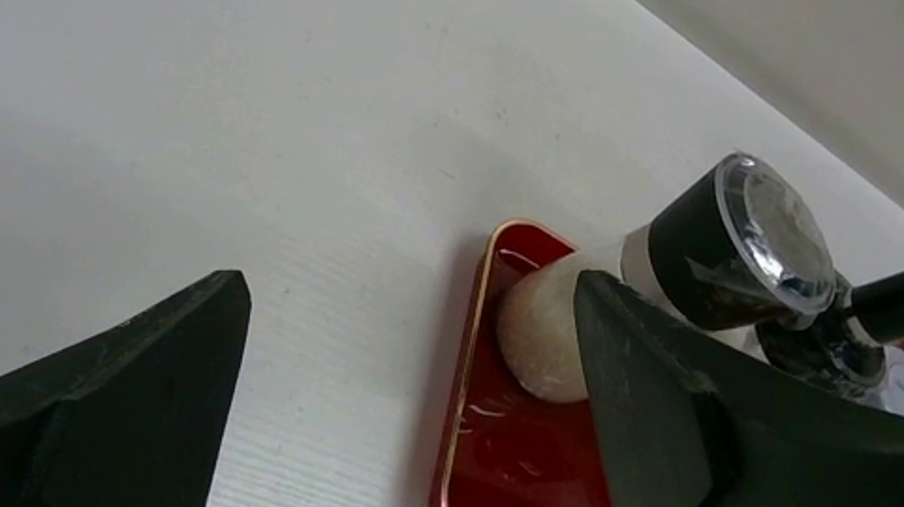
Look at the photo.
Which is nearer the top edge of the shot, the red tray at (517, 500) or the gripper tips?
the gripper tips
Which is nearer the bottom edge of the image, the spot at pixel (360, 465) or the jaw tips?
the spot at pixel (360, 465)
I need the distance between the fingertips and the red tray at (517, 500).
7.6 inches
